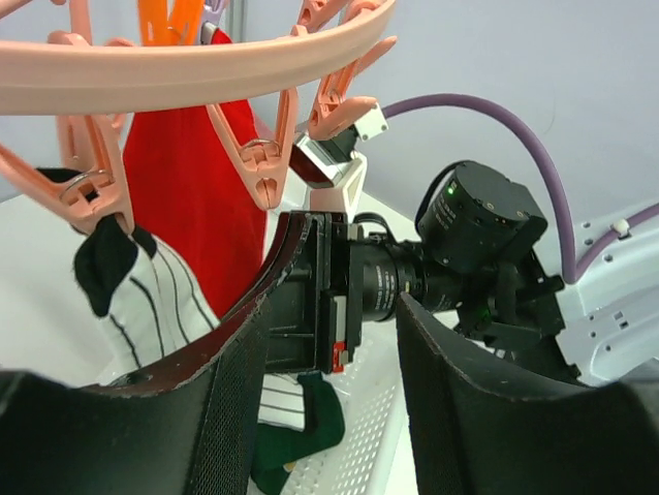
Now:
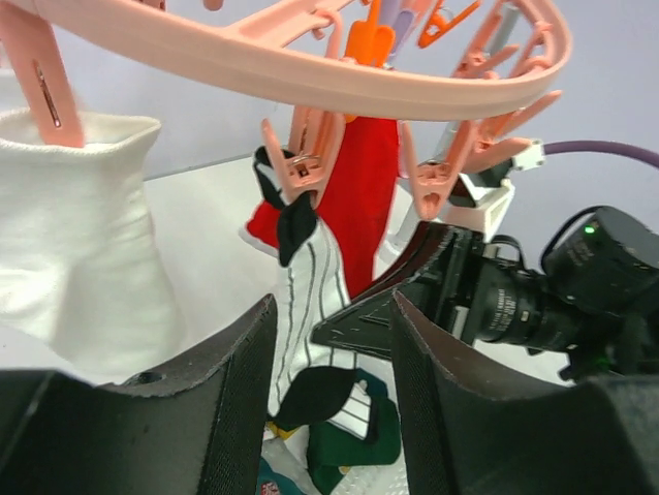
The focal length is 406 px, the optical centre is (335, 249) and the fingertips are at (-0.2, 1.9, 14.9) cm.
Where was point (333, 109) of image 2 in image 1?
[63, 111]
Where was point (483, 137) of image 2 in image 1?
[329, 98]
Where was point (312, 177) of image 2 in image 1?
[104, 198]
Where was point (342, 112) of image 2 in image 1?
[84, 112]
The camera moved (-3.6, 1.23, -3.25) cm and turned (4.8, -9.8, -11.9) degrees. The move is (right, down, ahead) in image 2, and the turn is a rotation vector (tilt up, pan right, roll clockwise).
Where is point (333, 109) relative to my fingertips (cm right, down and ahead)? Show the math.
In image 1: (63, 111)
Lens distortion: small
With the camera's turn undone = (63, 111) rotated by (-4.8, 9.8, 11.9) degrees = (185, 118)
Disparity in x = 185 − 333 = -148 px
Pixels from centre = 185 − 335 = -150 px
Depth = (focal length × move right − pixels from centre × move ahead) / disparity = (406 × (-3.6) − (-150) × (-3.25)) / (-148) = (-1461.6 − 487.5) / (-148) = -1949.1 / (-148) = 13.2 cm
Right of the camera = (x − centre x) × depth / focal length = (333 − 335) × 13.2 / 406 = -0.1 cm
Down from the camera = (y − centre y) × depth / focal length = (109 − 249) × 13.2 / 406 = -4.6 cm
Offset = (right, down, depth) − fingertips = (-0.1, -4.6, 13.2) − (-0.2, 1.9, 14.9) = (0.1, -6.5, -1.7) cm
If I closed now, would that point be between the fingertips? no
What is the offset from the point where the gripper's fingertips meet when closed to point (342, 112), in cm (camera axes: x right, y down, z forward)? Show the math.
In image 1: (84, 112)
Lens distortion: small
With the camera's turn undone = (84, 112) rotated by (-4.8, 9.8, 11.9) degrees = (202, 121)
Disparity in x = 202 − 342 = -140 px
Pixels from centre = 202 − 335 = -133 px
Depth = (focal length × move right − pixels from centre × move ahead) / disparity = (406 × (-3.6) − (-133) × (-3.25)) / (-140) = (-1461.6 − 432.25) / (-140) = -1893.85 / (-140) = 13.5 cm
Right of the camera = (x − centre x) × depth / focal length = (342 − 335) × 13.5 / 406 = 0.2 cm
Down from the camera = (y − centre y) × depth / focal length = (112 − 249) × 13.5 / 406 = -4.6 cm
Offset = (right, down, depth) − fingertips = (0.2, -4.6, 13.5) − (-0.2, 1.9, 14.9) = (0.4, -6.5, -1.4) cm
If I closed now, would that point be between the fingertips? no
